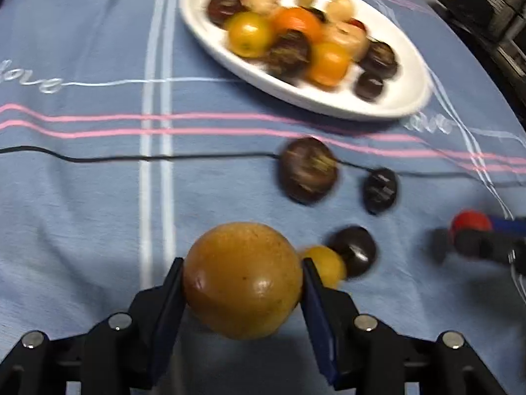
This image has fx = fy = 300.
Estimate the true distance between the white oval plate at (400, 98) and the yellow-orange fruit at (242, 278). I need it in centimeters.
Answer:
approx. 24.0 cm
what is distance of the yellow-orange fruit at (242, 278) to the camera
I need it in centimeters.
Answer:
approx. 9.6 cm
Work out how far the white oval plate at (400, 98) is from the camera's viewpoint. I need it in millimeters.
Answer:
approx. 247 mm
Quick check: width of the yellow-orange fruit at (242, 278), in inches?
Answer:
approx. 1.7 in
